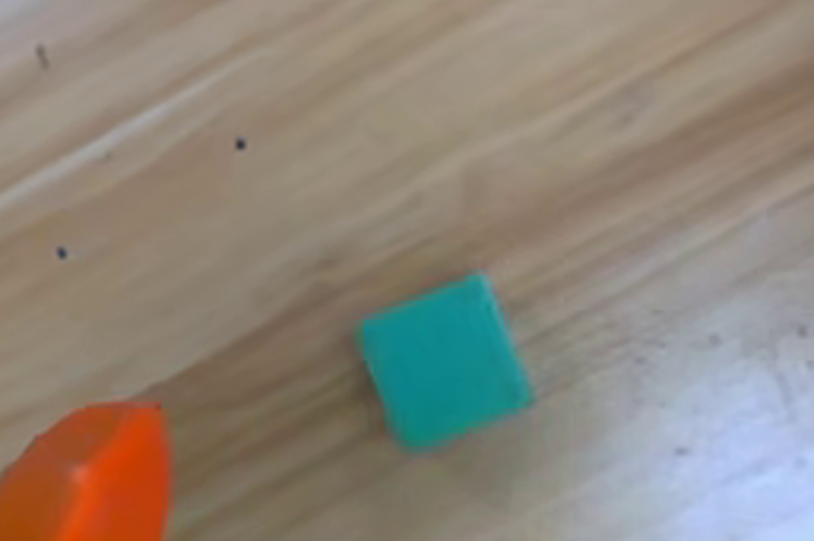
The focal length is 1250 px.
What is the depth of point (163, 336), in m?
0.397
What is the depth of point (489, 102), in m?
0.389
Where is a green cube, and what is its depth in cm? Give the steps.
Pixel: (441, 365)
Edges: (376, 391), (511, 336)
Size in the image = sqrt((511 - 376)^2 + (391 - 336)^2) = 146 px
True size: about 4.1 cm
Distance = focal length * true size / size in the image = 1250 * 4.1 / 146 = 35.1 cm
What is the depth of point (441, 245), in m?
0.390
